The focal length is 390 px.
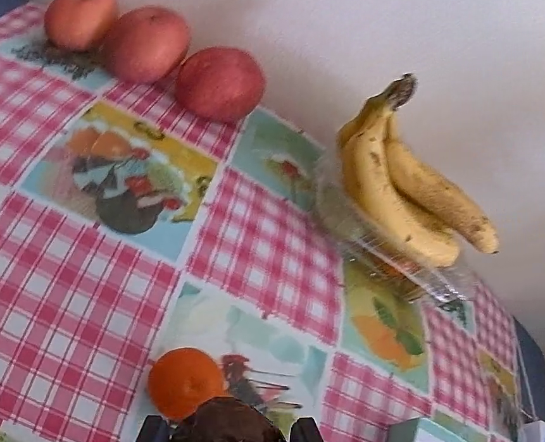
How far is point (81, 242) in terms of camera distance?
209 mm

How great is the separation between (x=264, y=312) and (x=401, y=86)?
21.7 centimetres

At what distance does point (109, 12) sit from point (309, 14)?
0.188 metres

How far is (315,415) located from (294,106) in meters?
0.318

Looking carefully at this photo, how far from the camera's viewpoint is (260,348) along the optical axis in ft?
0.776

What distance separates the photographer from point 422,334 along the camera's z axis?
0.349m

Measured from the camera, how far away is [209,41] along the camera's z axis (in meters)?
0.385

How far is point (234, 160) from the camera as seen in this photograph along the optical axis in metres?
0.340

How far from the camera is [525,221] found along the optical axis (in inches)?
17.88

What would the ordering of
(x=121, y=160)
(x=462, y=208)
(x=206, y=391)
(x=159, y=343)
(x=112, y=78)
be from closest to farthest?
1. (x=206, y=391)
2. (x=159, y=343)
3. (x=121, y=160)
4. (x=112, y=78)
5. (x=462, y=208)

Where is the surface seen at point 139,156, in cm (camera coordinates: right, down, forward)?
(-9.4, -5.1, 27.2)

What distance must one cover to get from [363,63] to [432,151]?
0.128 m

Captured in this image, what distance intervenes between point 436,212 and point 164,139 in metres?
0.252

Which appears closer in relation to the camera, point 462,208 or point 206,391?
point 206,391

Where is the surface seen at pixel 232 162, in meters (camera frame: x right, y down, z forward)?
(-0.033, -0.051, 0.336)

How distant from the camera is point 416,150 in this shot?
43.0 cm

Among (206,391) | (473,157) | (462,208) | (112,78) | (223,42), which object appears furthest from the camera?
(473,157)

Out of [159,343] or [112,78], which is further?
[112,78]

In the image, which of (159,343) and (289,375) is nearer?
(159,343)

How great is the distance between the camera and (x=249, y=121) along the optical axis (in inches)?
15.44

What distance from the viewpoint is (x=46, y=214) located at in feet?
0.675

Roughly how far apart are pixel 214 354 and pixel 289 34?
1.055 ft

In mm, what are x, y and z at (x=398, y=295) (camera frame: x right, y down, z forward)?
(124, 68, 362)
